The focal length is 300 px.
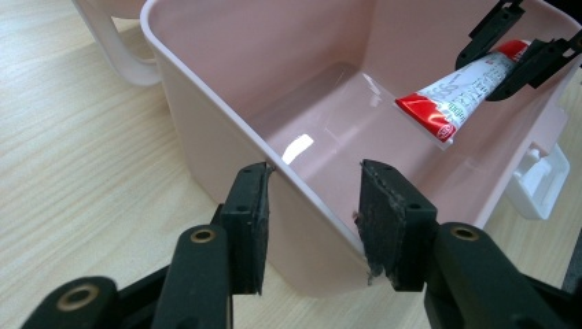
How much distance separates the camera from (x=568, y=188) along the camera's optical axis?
0.293m

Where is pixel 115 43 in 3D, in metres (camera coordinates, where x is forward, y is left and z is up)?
(0.226, 0.134, 0.093)

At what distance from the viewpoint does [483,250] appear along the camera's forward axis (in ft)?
0.204

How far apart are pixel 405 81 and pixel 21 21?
36.0 cm

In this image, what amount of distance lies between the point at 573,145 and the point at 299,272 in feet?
1.153

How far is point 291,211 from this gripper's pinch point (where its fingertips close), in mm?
15

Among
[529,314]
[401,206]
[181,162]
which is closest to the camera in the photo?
[529,314]

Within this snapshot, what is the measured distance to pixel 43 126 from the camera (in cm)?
22.5

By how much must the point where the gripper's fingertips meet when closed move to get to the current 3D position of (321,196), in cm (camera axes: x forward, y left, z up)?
(12.2, -1.5, -1.8)

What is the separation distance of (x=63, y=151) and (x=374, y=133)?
251 mm

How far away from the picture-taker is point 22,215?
0.633 feet

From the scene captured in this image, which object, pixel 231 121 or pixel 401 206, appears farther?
pixel 231 121

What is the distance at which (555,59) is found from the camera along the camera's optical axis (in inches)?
6.31

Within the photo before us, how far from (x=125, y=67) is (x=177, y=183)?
0.110 m

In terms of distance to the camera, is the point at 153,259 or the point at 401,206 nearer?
the point at 401,206

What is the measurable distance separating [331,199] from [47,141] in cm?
21.9

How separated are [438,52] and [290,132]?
0.141 metres

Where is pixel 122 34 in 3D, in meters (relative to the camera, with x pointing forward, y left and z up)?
(0.284, 0.162, 0.125)

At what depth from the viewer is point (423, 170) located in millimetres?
266

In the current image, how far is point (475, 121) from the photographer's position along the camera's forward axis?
251 mm

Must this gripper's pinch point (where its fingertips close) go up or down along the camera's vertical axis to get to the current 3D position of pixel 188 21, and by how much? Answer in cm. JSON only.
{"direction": "up", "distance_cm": 8.8}

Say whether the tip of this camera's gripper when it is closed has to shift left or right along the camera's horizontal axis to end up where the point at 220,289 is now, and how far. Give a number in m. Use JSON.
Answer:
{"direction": "left", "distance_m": 0.022}

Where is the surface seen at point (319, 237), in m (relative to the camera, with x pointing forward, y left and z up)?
(0.110, -0.010, -0.027)

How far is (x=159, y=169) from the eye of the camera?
0.741 ft

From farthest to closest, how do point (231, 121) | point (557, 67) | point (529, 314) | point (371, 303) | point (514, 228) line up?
point (514, 228) → point (371, 303) → point (557, 67) → point (231, 121) → point (529, 314)

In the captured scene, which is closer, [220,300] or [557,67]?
[220,300]

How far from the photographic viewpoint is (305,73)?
0.279 metres
